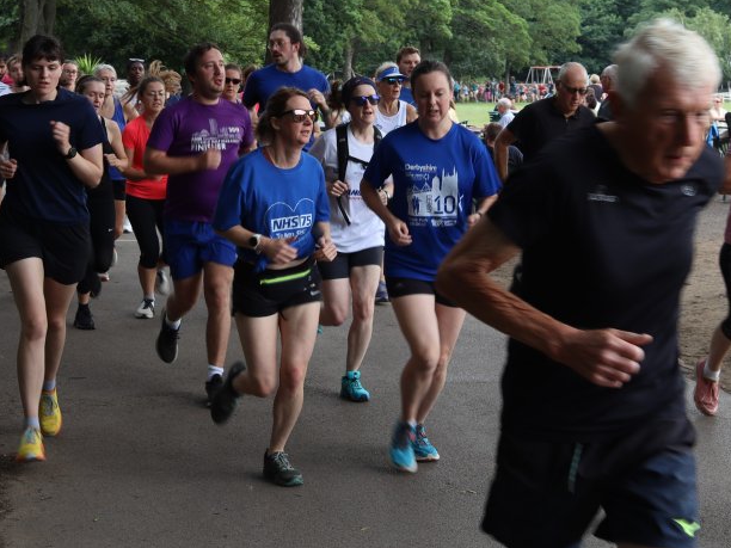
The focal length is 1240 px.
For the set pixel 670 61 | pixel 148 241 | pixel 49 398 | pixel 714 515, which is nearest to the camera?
pixel 670 61

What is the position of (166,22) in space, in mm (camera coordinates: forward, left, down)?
(36967, 5926, -7510)

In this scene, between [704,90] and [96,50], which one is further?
[96,50]

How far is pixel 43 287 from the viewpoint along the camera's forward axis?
21.8 ft

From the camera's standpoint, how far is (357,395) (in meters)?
7.87

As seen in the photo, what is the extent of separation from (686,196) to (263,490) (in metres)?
3.40

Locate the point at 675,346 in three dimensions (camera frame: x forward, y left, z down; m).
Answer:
(3.36, -0.84, 0.20)

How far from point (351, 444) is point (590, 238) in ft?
13.1

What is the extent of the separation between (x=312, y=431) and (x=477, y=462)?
3.56ft

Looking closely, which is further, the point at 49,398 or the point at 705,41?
the point at 49,398

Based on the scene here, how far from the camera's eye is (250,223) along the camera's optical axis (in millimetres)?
6150

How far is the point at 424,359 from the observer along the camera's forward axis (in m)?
6.28

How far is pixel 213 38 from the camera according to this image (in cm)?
3894

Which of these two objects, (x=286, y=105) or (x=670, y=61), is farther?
(x=286, y=105)

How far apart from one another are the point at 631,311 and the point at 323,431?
4177mm

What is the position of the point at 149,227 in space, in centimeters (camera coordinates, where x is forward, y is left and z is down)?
(992, 172, -37)

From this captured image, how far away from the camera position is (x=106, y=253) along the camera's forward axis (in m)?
10.3

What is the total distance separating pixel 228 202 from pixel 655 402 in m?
3.26

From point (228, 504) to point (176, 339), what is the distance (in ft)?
8.30

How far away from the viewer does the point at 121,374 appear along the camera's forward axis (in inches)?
337

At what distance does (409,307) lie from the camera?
6.31 metres

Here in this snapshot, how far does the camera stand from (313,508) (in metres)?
5.82

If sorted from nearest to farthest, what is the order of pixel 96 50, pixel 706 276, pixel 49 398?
pixel 49 398 < pixel 706 276 < pixel 96 50
